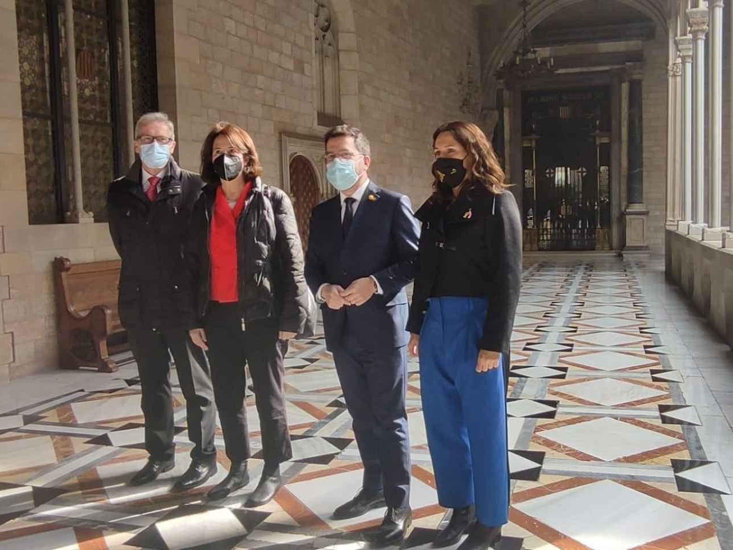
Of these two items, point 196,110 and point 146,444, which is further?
point 196,110

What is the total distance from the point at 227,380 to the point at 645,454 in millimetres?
1866

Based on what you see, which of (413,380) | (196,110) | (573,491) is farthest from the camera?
(196,110)

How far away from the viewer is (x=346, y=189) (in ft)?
8.39

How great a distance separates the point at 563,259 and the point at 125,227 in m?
13.9

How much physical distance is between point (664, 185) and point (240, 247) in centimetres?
1648

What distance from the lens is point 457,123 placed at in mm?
2293

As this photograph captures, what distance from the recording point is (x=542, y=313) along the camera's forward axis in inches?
314

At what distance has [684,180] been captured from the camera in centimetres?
1127

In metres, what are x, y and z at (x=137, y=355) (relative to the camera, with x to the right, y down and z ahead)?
(-0.93, 0.33, 3.06)

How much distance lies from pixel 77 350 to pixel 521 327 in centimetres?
388

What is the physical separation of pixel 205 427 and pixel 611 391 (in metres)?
2.58

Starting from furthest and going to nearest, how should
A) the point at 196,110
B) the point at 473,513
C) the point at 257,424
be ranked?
the point at 196,110 → the point at 257,424 → the point at 473,513

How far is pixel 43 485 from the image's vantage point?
10.3 feet

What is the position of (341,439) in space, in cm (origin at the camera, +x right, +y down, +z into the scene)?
(-12, 80, 366)

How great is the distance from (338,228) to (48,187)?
4.19 m

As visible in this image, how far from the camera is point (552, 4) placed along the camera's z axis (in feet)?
53.7

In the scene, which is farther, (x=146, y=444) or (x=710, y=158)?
(x=710, y=158)

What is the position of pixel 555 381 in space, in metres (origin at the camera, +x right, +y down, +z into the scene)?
(1.21, 0.68, 4.81)

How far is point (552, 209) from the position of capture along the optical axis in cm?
1853

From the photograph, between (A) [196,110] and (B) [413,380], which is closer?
(B) [413,380]

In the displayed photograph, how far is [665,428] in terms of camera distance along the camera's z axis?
3701mm

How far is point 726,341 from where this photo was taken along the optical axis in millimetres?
5910
